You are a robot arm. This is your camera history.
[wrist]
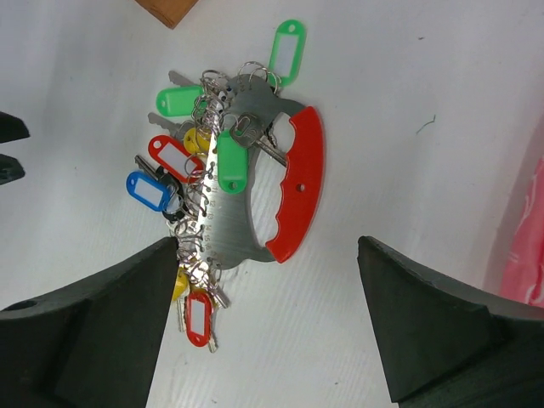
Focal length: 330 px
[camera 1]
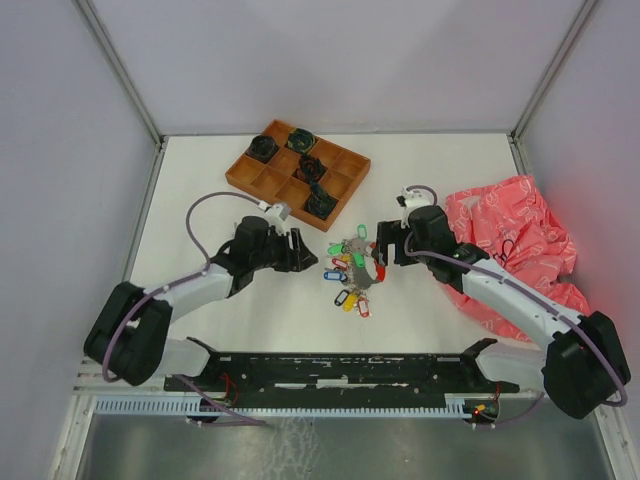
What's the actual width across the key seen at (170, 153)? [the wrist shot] 2.2 cm
